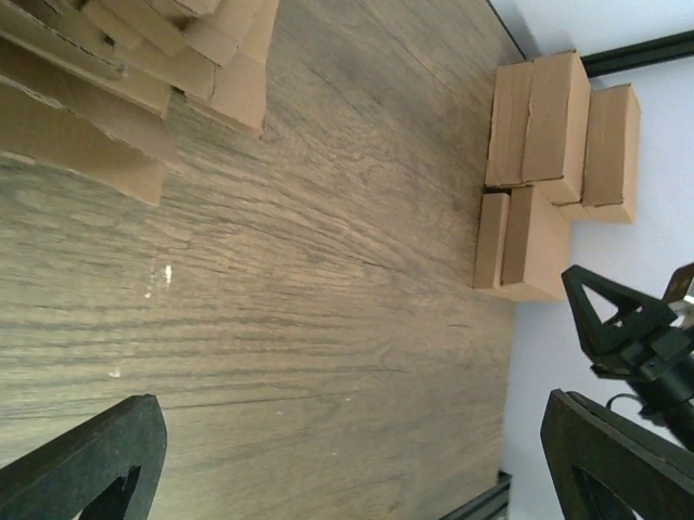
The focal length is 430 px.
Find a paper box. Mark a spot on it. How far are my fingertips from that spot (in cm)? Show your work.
Where the fingertips would meet: at (354, 418), depth ≈ 9.5 cm
Paper box: at (514, 78), depth ≈ 60.2 cm
Ahead = object depth - fingertip depth = 60.2 - 9.5 = 50.7 cm
Right of the fingertips ≈ 23.2 cm
Down from the fingertips ≈ -29.9 cm
Distance = √(ahead² + right² + down²) = √(50.7² + 23.2² + (-29.9)²) = 63.3 cm
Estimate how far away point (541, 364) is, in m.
0.729
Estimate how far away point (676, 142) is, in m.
0.659
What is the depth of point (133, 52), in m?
0.218
